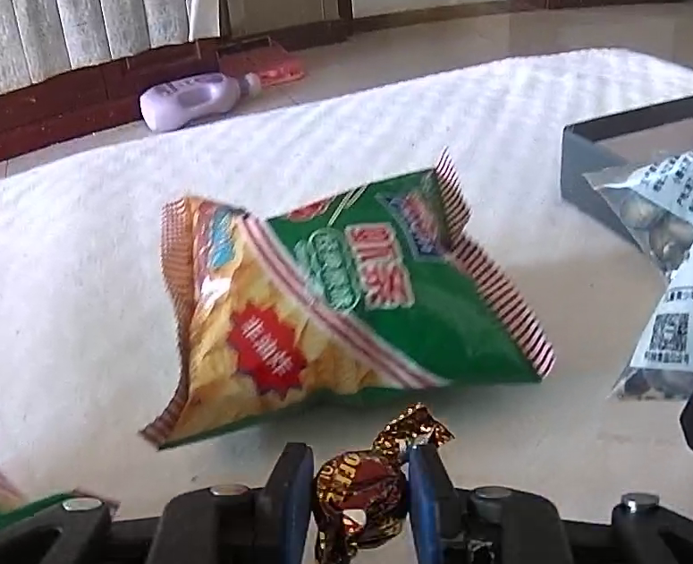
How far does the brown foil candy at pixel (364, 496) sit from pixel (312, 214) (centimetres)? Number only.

11.1

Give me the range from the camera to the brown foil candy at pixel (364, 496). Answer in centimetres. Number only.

14.1

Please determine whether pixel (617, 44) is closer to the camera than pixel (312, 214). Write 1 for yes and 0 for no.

0

